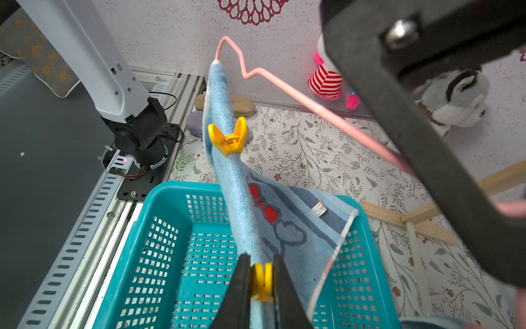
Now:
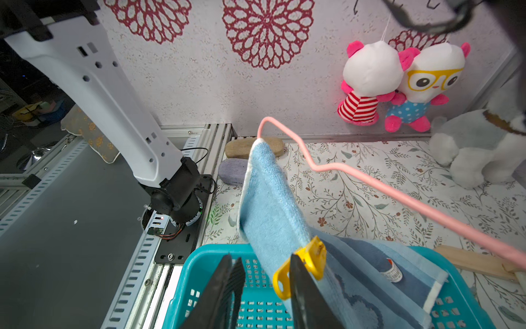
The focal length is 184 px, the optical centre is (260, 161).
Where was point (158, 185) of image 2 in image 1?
[123, 120]
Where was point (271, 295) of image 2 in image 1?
[226, 229]
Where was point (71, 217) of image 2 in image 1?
[16, 148]
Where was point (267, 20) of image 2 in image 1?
out of view
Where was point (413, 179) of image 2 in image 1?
[357, 152]
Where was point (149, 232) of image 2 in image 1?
[110, 171]
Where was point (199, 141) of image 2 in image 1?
[167, 89]
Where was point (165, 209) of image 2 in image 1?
[130, 146]
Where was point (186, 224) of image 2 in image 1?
[151, 167]
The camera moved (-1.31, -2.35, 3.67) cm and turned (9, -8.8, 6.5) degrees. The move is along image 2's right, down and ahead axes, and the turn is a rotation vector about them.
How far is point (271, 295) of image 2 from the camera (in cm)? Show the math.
In image 1: (226, 229)
Lens distortion: small, but non-square pixels can throw off triangulation
Estimated depth ≈ 30.5 cm
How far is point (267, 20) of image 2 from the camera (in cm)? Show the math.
In image 1: out of view, so can't triangulate
Estimated depth ≈ 42.9 cm
